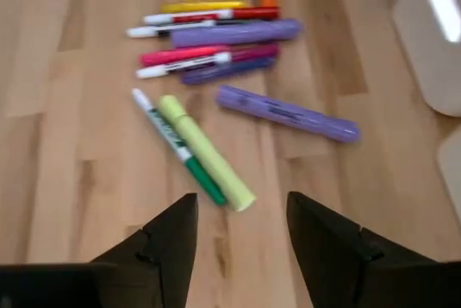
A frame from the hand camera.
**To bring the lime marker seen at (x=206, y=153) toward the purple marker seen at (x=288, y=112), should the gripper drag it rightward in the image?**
Yes

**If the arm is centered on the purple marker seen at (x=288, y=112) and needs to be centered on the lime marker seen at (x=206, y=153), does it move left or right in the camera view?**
Left

